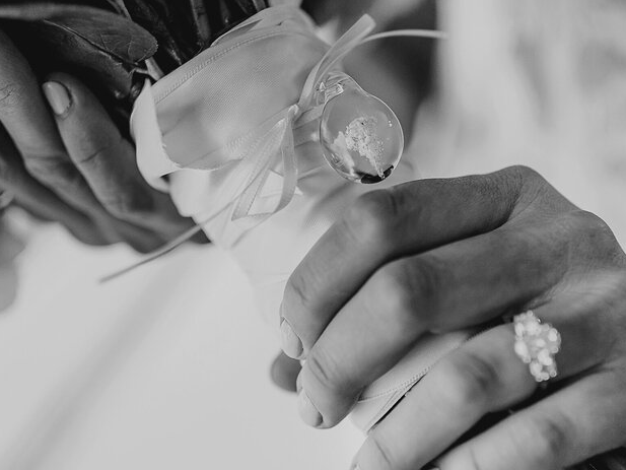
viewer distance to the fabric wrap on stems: 24 centimetres
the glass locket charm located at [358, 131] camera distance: 24 centimetres
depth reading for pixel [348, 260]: 22 centimetres
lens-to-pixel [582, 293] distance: 23 centimetres
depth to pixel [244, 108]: 24 centimetres
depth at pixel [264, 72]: 25 centimetres
